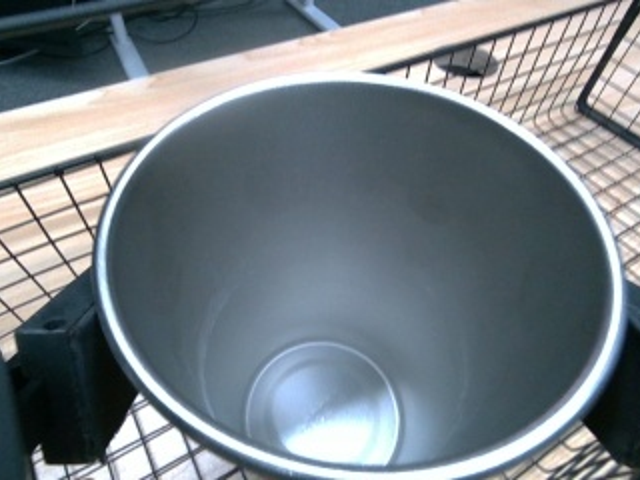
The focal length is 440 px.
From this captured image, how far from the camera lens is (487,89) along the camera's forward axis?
307 mm

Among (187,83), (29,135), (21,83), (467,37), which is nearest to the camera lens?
(29,135)

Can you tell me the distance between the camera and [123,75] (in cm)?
140.1

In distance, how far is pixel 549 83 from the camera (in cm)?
31.9

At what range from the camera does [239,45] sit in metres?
1.541

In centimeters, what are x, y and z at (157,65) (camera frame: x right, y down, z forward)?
(-55.0, -59.0, 142.9)

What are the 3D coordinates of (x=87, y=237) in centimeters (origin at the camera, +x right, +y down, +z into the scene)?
(-11.5, -0.1, 20.7)

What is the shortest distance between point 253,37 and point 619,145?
154.3 centimetres

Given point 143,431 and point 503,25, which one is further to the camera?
point 503,25

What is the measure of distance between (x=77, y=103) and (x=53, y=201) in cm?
8.7

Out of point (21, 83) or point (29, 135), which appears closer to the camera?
point (29, 135)

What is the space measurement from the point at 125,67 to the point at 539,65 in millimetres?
1390

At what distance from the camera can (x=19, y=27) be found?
0.103m

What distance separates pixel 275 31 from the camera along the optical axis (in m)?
1.625

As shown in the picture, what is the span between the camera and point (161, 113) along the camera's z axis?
0.891ft

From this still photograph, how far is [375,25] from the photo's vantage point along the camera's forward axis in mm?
362

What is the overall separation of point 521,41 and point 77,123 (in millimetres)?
340
